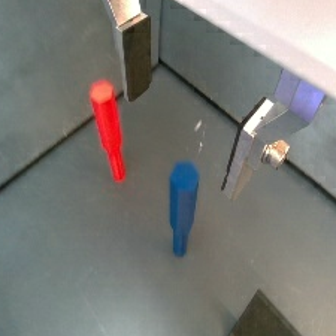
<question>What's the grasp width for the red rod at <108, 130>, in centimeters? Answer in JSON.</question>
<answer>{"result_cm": 2.1}</answer>
